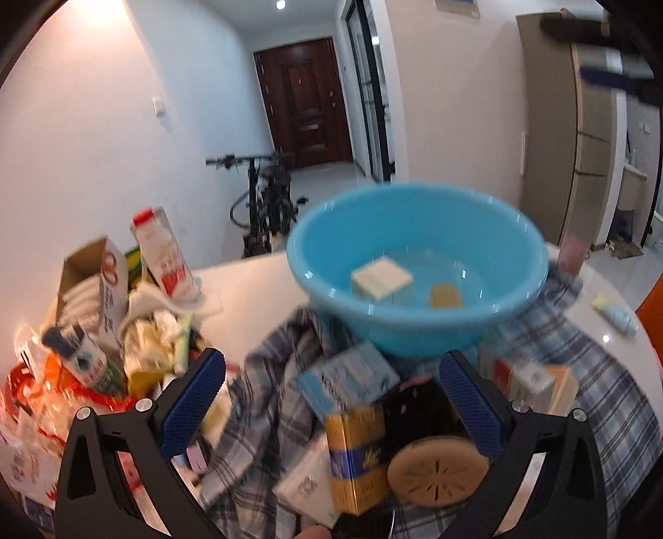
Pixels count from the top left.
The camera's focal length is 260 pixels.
Which is the more faraway one, the surface at (228,404) or the surface at (331,238)?
(a) the surface at (228,404)
(b) the surface at (331,238)
(b)
Which is the more faraway one, the surface at (363,141) or the surface at (506,407)?
(a) the surface at (363,141)
(b) the surface at (506,407)
(a)
Which is the more faraway one, the surface at (512,246) or the surface at (371,180)?
(a) the surface at (371,180)
(b) the surface at (512,246)
(a)
Need depth of the surface at (337,110) from the camera.
(a) 583.2 cm
(b) 320.9 cm
(b)
Estimate the distance that separates the surface at (337,110) and the surface at (512,246).
(a) 994.5 cm
(b) 1603.9 cm
(c) 616.6 cm
(d) 382.3 cm
(d)
